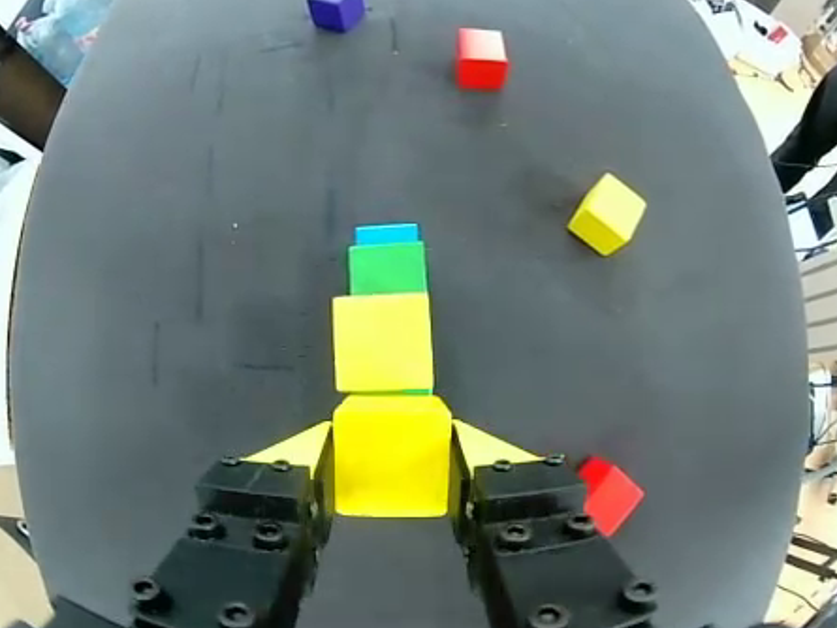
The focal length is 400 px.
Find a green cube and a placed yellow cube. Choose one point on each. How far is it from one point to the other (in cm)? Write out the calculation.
Green cube: pixel (379, 267), depth ≈ 15.8 cm
Placed yellow cube: pixel (382, 329), depth ≈ 12.5 cm
Gap across the image ≈ 2.1 cm
Depth gap = 15.8 - 12.5 = 3.3 cm
Total distance = √(gap across the image² + depth gap²) = √(2.1² + 3.3²) = 3.9 cm
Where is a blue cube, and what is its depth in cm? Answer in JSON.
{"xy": [337, 0], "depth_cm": 23.3}
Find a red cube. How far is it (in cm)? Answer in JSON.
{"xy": [482, 62], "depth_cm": 21.8}
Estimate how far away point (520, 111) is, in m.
0.239
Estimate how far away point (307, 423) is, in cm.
20.3
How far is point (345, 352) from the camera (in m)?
0.124
